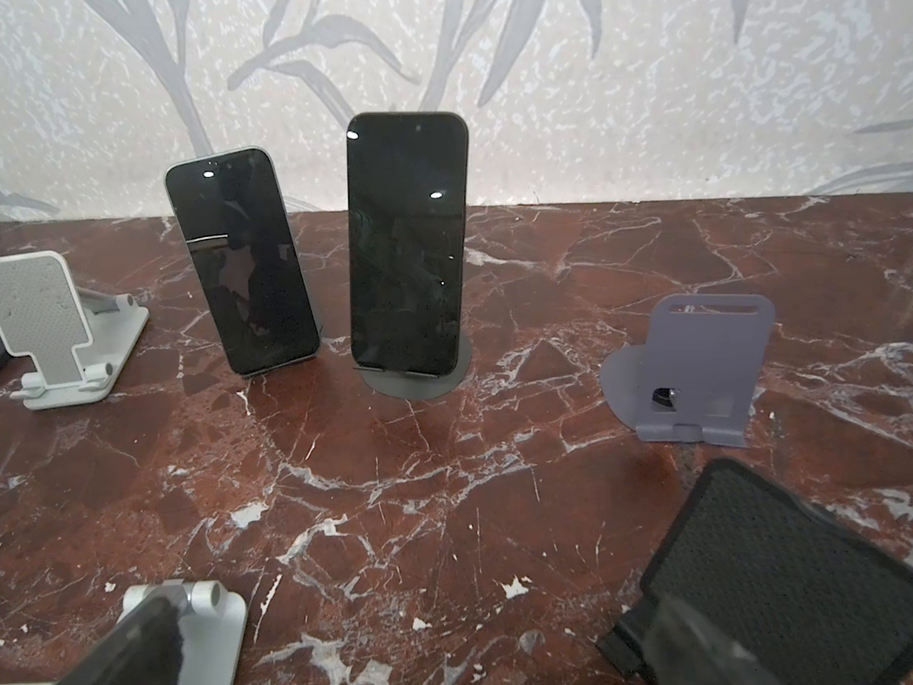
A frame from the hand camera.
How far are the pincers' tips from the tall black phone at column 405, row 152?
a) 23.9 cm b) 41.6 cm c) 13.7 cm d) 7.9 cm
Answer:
a
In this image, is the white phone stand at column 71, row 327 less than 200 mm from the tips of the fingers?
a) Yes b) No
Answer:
b
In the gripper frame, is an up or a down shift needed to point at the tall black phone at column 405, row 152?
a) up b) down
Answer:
a
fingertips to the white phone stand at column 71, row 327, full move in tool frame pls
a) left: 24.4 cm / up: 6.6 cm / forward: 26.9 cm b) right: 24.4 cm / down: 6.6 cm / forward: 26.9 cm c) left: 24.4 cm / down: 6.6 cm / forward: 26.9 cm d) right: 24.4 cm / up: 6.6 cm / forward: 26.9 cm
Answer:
c
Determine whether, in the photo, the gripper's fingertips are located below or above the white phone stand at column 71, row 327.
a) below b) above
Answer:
a
